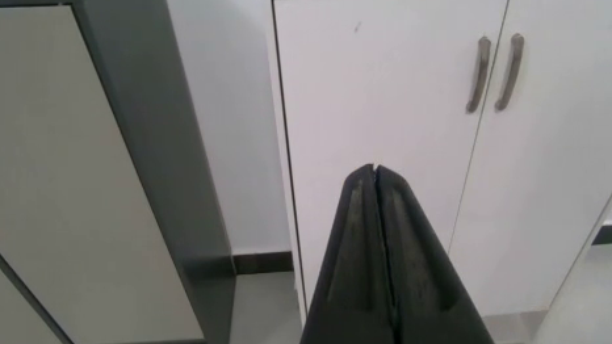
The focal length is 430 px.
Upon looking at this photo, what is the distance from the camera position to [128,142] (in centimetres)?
53.1

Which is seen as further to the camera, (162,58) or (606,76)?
(162,58)

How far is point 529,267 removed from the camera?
70.7 cm

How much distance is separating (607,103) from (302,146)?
0.375 m

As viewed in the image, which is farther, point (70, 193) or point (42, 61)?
point (70, 193)

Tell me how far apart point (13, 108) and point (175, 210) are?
0.241 metres

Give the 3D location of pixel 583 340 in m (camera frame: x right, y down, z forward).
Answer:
(0.595, 0.362, 0.875)

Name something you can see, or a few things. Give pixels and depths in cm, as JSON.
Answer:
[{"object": "handles", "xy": [511, 72], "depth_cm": 47.9}]

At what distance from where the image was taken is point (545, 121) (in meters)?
0.526

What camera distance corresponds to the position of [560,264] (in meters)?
0.707

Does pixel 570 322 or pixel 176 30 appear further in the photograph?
pixel 570 322

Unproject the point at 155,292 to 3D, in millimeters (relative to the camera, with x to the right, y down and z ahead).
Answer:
(-239, 192, 707)

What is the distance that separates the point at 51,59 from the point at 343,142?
317mm

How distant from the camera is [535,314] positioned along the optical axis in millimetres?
835

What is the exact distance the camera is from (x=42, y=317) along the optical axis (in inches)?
29.25

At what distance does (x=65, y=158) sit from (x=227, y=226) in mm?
487

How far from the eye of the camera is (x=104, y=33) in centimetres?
47.9

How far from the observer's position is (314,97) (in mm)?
499
